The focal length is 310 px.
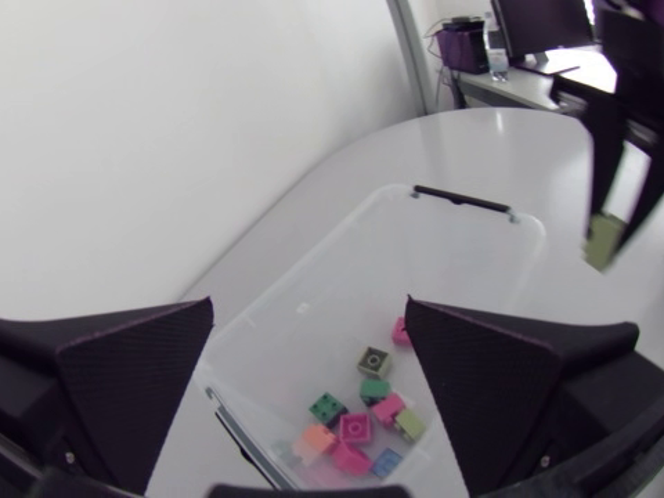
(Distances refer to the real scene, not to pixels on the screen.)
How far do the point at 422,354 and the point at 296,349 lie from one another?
0.220 meters

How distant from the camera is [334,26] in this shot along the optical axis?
32.26 inches

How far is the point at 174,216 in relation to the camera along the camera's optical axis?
0.557 m

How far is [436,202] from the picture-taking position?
11.94 inches

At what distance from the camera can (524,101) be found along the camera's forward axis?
821 mm

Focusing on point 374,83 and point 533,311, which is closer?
point 533,311

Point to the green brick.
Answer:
(602, 245)

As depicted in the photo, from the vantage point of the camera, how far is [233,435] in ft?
0.612

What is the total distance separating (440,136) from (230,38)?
0.583m

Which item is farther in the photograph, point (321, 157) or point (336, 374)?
point (321, 157)

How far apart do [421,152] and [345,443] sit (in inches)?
26.06

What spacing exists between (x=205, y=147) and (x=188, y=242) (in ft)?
0.659

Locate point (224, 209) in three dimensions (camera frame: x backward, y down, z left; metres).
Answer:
(-0.653, -0.085, 0.234)

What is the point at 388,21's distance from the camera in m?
1.072

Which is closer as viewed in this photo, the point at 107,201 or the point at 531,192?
the point at 107,201

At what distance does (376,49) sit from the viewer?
3.387 ft

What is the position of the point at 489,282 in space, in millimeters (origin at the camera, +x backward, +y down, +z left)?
(-359, 45, -198)

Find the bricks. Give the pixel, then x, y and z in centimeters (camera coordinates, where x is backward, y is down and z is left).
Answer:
(360, 419), at (-30.4, 18.6, -3.3)

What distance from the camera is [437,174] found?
638 mm
